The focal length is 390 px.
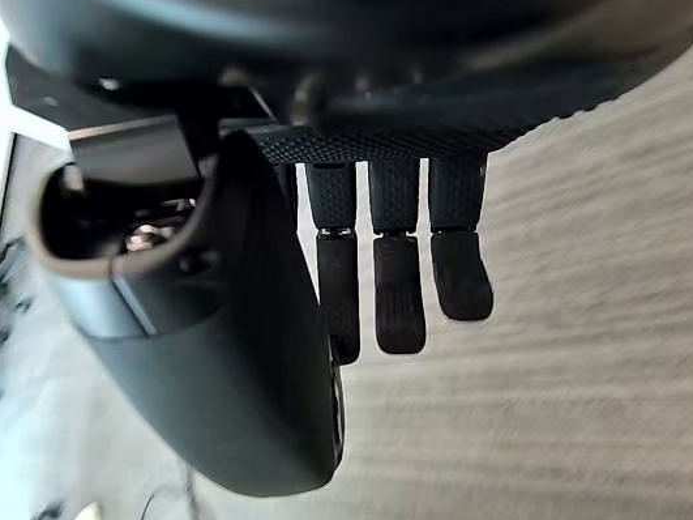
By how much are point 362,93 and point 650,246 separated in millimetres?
532

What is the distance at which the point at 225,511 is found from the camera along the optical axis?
850mm

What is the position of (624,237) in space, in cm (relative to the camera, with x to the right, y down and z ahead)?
(34.0, -2.8, 46.8)

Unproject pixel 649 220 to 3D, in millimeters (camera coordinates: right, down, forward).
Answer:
(361, -48, 456)

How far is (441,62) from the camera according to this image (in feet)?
0.162

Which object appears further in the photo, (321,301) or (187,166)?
(321,301)

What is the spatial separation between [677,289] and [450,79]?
0.520m

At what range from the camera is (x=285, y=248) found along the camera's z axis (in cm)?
6.4

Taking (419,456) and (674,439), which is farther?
(419,456)

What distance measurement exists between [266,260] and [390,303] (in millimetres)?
83

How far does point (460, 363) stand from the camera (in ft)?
1.865

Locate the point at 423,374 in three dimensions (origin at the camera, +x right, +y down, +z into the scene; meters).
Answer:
(0.122, 0.179, 0.604)

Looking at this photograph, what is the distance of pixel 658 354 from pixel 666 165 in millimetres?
223

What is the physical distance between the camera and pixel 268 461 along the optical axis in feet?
0.217

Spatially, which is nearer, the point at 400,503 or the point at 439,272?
the point at 439,272

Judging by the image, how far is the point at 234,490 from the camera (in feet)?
0.225

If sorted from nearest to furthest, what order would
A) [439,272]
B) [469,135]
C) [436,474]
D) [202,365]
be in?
[202,365], [469,135], [439,272], [436,474]

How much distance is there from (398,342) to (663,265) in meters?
0.462

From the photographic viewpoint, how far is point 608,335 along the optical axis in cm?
45.7

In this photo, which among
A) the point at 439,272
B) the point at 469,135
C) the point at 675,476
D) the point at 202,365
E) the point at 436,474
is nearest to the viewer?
the point at 202,365

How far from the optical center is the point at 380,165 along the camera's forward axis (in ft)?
0.410

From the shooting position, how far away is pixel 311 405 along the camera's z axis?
0.070 metres
